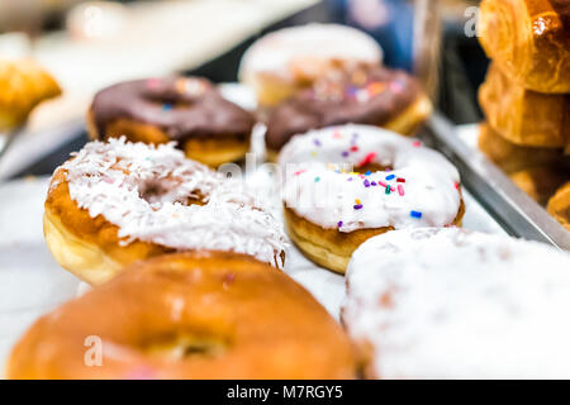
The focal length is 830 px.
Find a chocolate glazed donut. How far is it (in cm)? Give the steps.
Location: (174, 117)
Opposite edges: (93, 103), (250, 130)
Apparent size = sqrt((250 - 93)^2 + (130 - 103)^2) = 159 px
True size ≈ 8.1 cm
Depth = focal length * true size / apparent size = 830 * 8.1 / 159 = 42.3 cm
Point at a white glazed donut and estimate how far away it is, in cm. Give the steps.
Location: (148, 209)
Opposite edges: (47, 204), (275, 219)
Apparent size = sqrt((275 - 47)^2 + (219 - 204)^2) = 228 px
True size ≈ 8.5 cm
Depth = focal length * true size / apparent size = 830 * 8.5 / 228 = 30.9 cm
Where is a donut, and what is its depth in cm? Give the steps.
Location: (188, 327)
Opposite edges: (18, 342), (335, 322)
Apparent size = sqrt((335 - 18)^2 + (342 - 322)^2) = 318 px
True size ≈ 9.8 cm
Depth = focal length * true size / apparent size = 830 * 9.8 / 318 = 25.6 cm
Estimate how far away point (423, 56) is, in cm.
47.2
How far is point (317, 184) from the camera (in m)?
0.35
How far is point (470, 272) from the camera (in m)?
0.27
